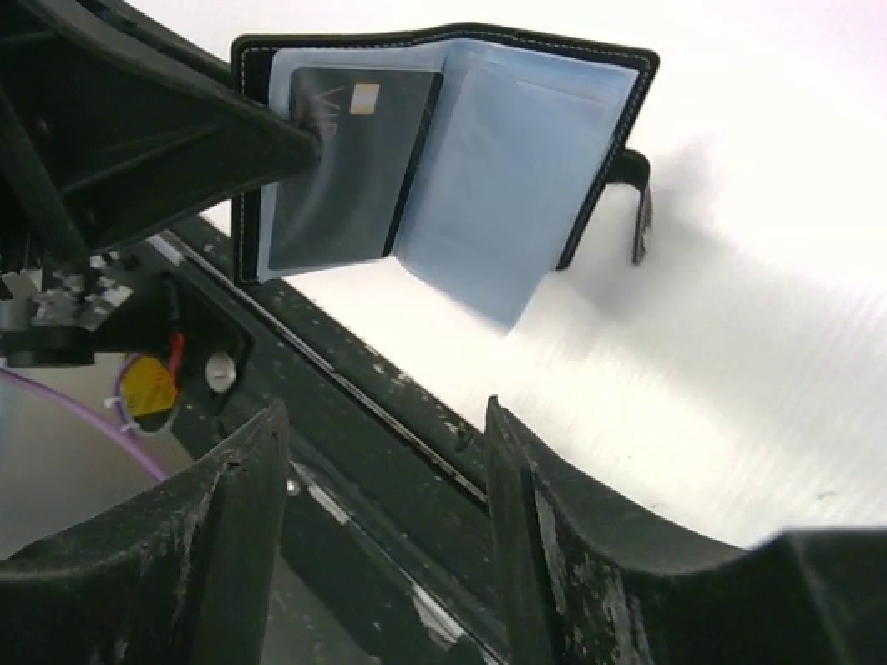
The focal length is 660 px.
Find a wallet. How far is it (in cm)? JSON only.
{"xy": [471, 141], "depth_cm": 23.9}
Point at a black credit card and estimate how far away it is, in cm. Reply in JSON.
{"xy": [338, 213], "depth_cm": 24.7}
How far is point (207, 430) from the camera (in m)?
0.49
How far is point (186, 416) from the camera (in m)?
0.51
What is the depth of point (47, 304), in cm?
40.9
